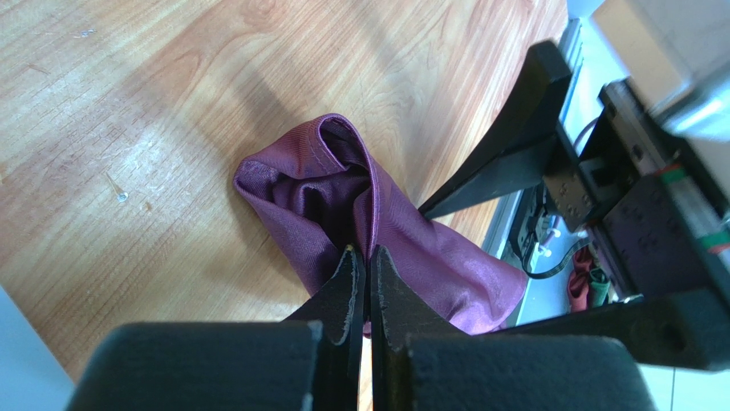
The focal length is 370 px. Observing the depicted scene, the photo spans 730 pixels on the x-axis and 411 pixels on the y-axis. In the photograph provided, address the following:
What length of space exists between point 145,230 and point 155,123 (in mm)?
34

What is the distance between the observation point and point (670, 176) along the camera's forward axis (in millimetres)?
122

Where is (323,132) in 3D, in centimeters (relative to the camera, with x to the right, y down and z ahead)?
(-1.9, -3.1, 14.8)

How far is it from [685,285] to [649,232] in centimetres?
2.1

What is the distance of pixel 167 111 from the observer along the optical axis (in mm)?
117

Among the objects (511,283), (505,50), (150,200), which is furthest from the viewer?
(505,50)

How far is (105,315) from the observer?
0.356ft

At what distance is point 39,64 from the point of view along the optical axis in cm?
9.2

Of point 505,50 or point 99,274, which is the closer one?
point 99,274

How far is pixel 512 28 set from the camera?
34.8cm

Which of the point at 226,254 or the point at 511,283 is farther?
the point at 511,283

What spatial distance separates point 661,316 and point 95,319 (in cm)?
17.2

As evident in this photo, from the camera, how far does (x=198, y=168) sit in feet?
0.415

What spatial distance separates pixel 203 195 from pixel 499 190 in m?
0.164

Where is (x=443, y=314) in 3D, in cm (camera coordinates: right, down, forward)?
(4.0, 5.7, 20.0)

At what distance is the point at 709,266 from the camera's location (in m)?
0.111

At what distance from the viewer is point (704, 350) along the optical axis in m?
0.105

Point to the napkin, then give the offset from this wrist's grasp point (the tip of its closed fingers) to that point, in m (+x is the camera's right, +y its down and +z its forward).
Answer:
(308, 188), offset (-0.025, -0.028, 0.003)
